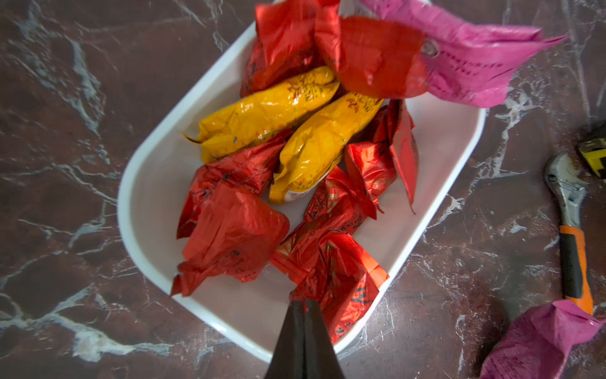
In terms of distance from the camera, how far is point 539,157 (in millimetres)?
263

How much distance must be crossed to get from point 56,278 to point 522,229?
1.498 ft

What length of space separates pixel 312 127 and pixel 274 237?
0.220 ft

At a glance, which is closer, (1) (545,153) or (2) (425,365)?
(2) (425,365)

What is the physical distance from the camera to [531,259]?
256mm

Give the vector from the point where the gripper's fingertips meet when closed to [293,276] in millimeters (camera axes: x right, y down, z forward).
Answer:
(-7, 12, 65)

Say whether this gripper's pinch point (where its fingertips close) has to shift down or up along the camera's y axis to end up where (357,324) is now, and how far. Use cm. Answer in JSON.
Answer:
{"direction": "down", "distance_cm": 2.9}

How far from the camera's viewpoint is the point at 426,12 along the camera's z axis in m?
0.123

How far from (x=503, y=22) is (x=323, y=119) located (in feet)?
0.983

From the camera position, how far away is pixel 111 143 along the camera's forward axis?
166 mm

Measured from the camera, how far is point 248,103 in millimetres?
122

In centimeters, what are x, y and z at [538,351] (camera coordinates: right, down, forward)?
(23.0, 14.8, 20.6)

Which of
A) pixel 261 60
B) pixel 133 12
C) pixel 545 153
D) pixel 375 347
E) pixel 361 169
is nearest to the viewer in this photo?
pixel 261 60

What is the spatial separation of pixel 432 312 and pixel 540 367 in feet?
0.313

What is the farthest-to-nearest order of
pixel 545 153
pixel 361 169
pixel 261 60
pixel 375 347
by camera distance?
pixel 545 153 > pixel 375 347 > pixel 361 169 > pixel 261 60

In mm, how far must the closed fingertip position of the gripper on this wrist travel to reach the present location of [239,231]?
46

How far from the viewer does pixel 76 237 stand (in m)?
0.159

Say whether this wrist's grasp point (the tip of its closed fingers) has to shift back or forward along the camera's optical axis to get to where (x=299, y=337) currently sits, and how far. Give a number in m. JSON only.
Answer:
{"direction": "back", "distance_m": 0.024}

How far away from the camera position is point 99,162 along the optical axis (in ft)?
0.537

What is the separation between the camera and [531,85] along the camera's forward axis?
26.4 cm

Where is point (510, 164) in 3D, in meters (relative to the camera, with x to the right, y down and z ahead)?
(0.249, -0.027, 0.253)

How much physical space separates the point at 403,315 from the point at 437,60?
0.215 meters

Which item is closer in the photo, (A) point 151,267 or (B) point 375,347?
(A) point 151,267

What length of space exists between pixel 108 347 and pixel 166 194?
0.419ft

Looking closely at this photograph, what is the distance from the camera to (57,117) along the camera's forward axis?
159 mm

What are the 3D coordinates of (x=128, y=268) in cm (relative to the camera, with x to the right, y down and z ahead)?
(-13.6, 5.9, 16.6)

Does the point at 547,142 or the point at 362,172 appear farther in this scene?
the point at 547,142
